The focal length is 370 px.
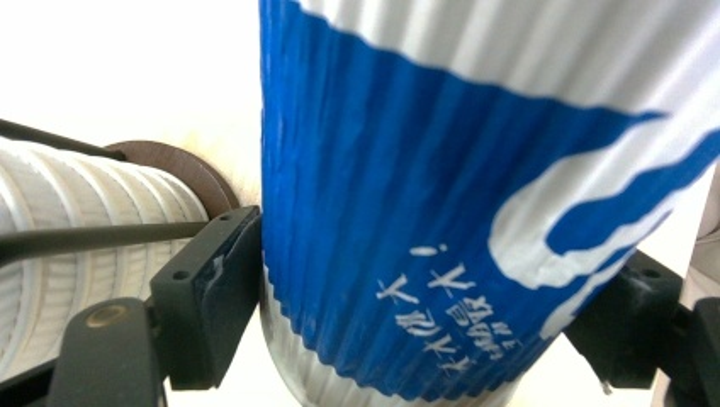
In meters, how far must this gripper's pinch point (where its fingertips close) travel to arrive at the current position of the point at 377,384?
0.05

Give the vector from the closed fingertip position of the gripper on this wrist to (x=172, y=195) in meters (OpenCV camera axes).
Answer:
(-0.093, -0.011, 0.049)

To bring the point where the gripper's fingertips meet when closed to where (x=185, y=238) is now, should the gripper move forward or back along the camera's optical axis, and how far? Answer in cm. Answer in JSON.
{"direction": "forward", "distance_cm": 2.7}

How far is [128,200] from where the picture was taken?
133 millimetres

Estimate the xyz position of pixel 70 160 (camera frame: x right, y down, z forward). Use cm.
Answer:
(-9.9, -1.5, 12.4)

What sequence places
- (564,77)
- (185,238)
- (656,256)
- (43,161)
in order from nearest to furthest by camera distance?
(564,77) → (43,161) → (185,238) → (656,256)

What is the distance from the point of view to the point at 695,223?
0.18 m

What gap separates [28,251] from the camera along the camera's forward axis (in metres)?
0.08

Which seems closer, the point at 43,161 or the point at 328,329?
the point at 328,329

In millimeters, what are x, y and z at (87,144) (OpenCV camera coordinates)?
(-122, -26, 164)

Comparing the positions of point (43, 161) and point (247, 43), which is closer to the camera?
point (43, 161)

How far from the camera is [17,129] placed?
13.2 cm

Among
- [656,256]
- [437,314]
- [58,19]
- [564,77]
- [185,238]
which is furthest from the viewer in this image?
[58,19]

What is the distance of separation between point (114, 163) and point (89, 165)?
19mm

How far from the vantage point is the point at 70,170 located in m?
0.12

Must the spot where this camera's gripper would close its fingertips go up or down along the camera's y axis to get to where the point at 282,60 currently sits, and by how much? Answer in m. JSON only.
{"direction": "up", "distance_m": 0.026}

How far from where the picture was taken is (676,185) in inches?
1.78

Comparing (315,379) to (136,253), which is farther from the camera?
(136,253)

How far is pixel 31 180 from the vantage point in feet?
0.33

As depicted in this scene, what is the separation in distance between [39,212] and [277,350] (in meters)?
0.07

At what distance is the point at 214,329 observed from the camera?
2.79 inches

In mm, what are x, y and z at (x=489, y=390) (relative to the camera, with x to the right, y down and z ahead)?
(25, 36, 71)

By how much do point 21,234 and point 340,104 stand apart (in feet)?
0.27

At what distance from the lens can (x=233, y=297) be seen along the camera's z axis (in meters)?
0.08

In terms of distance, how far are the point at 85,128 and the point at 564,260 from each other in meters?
0.24

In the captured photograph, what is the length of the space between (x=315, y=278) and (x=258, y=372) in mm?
155

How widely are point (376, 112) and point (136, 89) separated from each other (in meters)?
0.21
